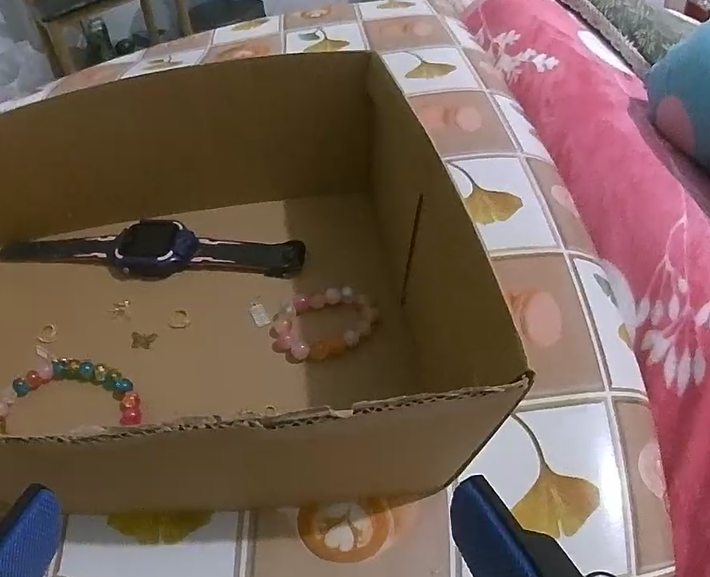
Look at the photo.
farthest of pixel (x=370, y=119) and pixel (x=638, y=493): pixel (x=370, y=119)
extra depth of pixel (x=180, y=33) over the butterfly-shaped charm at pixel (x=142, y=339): 35.0 in
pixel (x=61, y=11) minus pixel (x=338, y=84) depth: 24.6 in
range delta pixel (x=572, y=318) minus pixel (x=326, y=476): 3.6 in
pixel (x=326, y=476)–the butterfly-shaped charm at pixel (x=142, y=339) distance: 6.1 in
